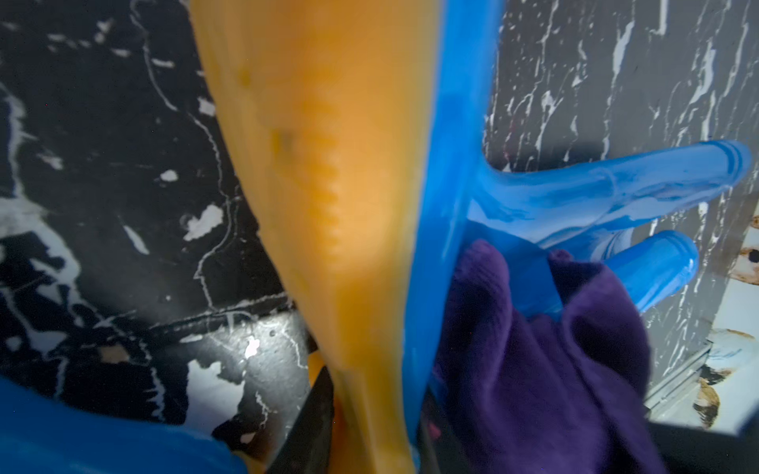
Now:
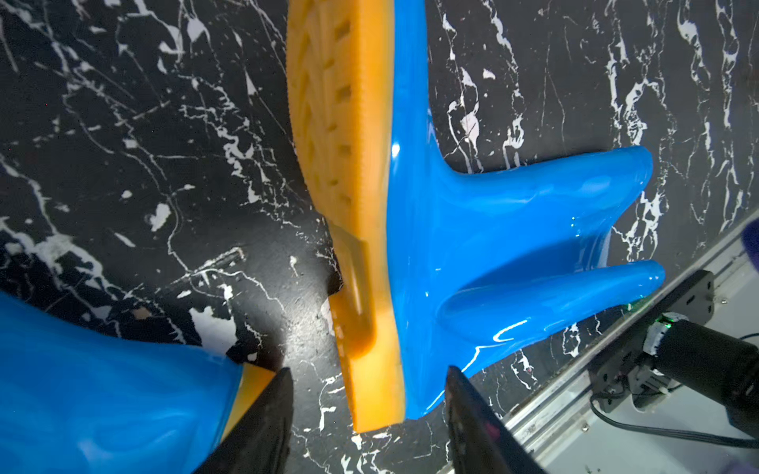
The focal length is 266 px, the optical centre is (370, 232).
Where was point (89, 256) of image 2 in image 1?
[64, 248]
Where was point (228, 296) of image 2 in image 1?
[250, 354]
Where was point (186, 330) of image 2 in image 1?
[173, 389]
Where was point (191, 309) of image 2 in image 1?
[192, 362]
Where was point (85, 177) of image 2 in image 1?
[114, 129]
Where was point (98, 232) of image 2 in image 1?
[97, 216]
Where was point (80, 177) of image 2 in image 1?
[106, 125]
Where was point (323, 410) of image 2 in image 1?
out of view
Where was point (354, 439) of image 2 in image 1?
out of view
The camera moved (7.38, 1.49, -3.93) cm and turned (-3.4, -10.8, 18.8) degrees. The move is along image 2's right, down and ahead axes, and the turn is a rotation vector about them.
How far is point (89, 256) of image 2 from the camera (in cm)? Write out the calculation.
Same point in image 1: (64, 248)
Lens distortion: small
Without the rotation = (64, 248) rotated by (3.4, 10.8, -18.8) degrees = (177, 305)
Shift in x = 177 - 89 = 88 px
Pixels from centre = 177 - 370 = -193 px
Depth = (focal length × move right - pixels from centre × move ahead) / shift = (266 × 7.38 - (-193) × (-3.93)) / 88 = (1963.08 - 758.49) / 88 = 1204.59 / 88 = 13.7 cm
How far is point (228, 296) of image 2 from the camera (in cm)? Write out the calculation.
Same point in image 1: (250, 354)
Lens distortion: small
Without the rotation = (250, 354) rotated by (3.4, 10.8, -18.8) degrees = (346, 352)
Shift in x = 346 - 228 = 118 px
Pixels from centre = 346 - 370 = -24 px
Depth = (focal length × move right - pixels from centre × move ahead) / shift = (266 × 7.38 - (-24) × (-3.93)) / 118 = (1963.08 - 94.32) / 118 = 1868.76 / 118 = 15.8 cm
